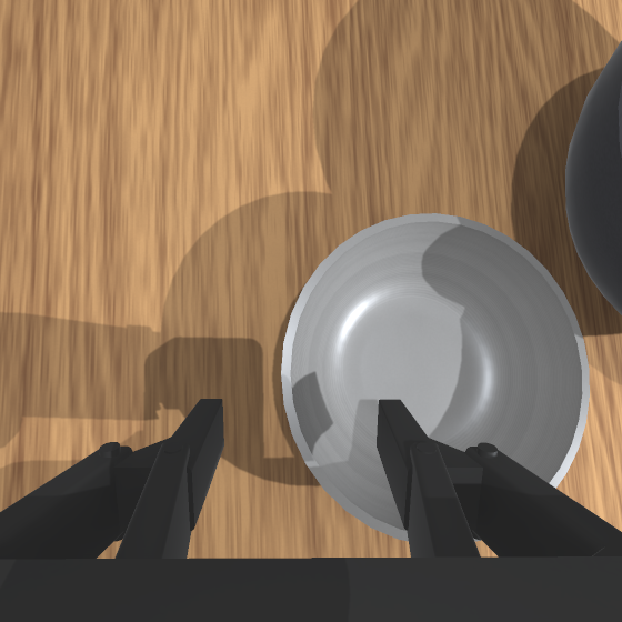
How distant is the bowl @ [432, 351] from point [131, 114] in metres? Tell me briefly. Around 0.154 metres, point to point.
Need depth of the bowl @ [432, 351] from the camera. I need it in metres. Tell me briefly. The bowl @ [432, 351] sits about 0.165 metres away.
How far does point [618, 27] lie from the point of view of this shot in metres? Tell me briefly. Roughly 0.209 metres from the viewpoint.
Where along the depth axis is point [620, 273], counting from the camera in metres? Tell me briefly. It's 0.135 metres away.
